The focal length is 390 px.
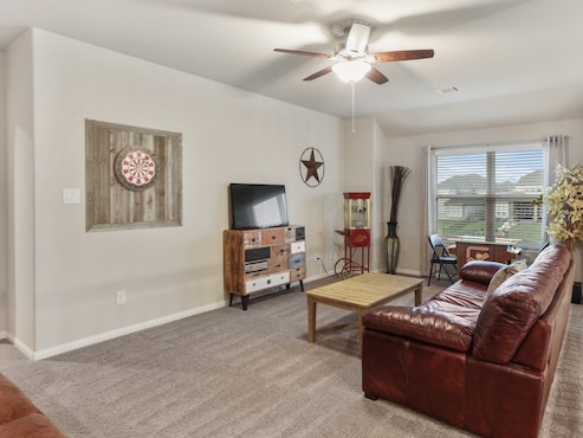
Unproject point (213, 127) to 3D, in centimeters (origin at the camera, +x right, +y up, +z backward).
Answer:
(-88, 105, -450)

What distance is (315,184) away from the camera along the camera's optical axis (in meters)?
5.92

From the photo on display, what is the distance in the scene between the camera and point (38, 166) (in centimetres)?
327

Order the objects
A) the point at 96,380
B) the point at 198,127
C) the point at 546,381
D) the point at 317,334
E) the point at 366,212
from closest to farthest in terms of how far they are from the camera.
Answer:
1. the point at 546,381
2. the point at 96,380
3. the point at 317,334
4. the point at 198,127
5. the point at 366,212

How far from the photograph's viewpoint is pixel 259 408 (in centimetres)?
241

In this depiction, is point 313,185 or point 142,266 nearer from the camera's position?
point 142,266

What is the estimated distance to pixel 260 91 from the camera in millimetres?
4854

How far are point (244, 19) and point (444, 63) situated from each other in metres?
2.01

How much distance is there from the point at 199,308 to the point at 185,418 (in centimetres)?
210

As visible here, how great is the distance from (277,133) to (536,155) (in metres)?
3.69

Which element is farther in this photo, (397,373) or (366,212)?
(366,212)

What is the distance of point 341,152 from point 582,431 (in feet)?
16.5

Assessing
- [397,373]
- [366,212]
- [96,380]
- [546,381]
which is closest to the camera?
[546,381]

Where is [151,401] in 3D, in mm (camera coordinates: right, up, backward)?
(-871, -1151, -2551)

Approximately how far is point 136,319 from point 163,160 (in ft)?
5.20

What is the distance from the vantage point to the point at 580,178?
4238 millimetres

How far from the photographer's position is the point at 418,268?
20.9 ft

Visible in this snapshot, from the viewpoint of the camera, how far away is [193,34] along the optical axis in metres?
3.22

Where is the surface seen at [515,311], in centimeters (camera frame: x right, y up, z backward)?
(106, -44, -177)

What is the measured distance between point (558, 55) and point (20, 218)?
16.3ft

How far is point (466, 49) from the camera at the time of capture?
130 inches

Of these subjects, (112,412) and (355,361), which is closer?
(112,412)

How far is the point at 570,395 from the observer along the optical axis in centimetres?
237
